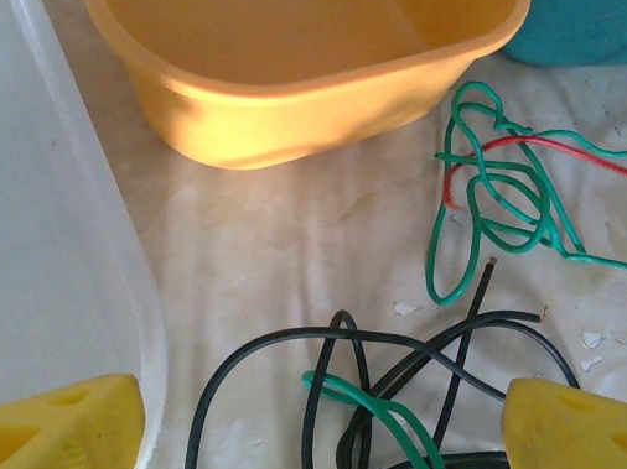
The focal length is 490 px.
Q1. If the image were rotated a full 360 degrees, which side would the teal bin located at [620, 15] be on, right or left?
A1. right

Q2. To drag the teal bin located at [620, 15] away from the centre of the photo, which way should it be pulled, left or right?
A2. right

